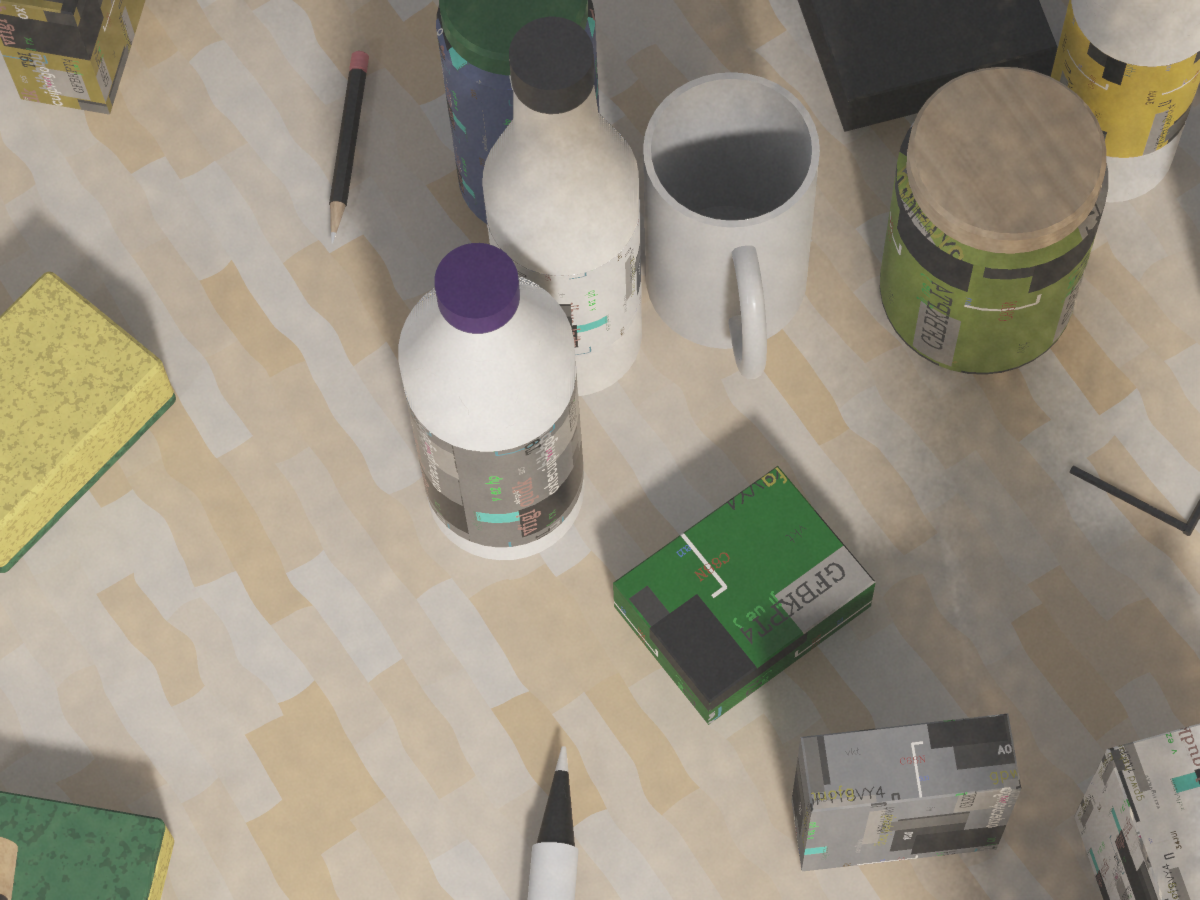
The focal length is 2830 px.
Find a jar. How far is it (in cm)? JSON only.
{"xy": [992, 219], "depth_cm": 108.8}
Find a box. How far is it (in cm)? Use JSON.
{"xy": [904, 791], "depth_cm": 103.9}
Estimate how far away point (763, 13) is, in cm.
127.1
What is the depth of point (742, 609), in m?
1.128
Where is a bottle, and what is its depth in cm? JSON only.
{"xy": [569, 198], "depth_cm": 105.4}
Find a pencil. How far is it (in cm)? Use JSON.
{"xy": [347, 138], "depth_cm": 124.2}
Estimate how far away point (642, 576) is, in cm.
113.5
